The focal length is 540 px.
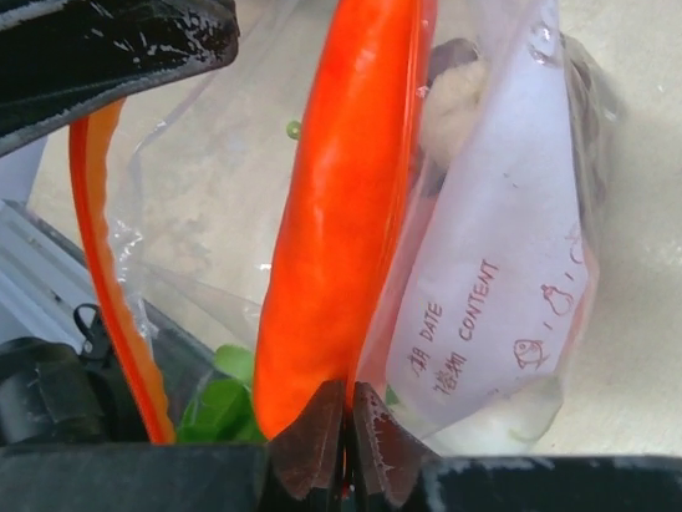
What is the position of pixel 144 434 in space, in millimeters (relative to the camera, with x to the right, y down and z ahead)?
(-135, 122, 373)

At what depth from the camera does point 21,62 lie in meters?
0.105

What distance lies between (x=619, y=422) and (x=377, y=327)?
0.200m

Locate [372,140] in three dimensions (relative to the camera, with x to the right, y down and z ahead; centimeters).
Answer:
(0.8, -2.8, 13.0)

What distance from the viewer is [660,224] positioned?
271 mm

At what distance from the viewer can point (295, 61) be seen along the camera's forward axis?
0.391 metres

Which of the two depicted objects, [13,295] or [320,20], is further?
[13,295]

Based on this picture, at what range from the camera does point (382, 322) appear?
0.487ft

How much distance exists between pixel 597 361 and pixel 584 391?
1.8 cm

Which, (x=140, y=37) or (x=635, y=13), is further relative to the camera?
(x=635, y=13)

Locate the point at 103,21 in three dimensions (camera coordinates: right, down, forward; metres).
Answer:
(-0.047, -0.046, 0.108)

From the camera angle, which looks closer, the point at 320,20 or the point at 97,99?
the point at 97,99

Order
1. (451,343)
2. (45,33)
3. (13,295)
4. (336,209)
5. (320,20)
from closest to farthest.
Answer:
1. (45,33)
2. (336,209)
3. (451,343)
4. (320,20)
5. (13,295)

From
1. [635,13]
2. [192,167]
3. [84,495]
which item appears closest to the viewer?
[84,495]

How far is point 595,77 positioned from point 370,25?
0.703 feet

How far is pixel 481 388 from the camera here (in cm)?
16.5

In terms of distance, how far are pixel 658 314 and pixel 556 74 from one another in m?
0.181

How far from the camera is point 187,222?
438 mm

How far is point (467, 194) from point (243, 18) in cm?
33.5

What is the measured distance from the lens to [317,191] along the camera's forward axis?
134 mm

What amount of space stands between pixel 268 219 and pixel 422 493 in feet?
1.219

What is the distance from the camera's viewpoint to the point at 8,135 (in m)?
0.108

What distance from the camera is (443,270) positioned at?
150 mm
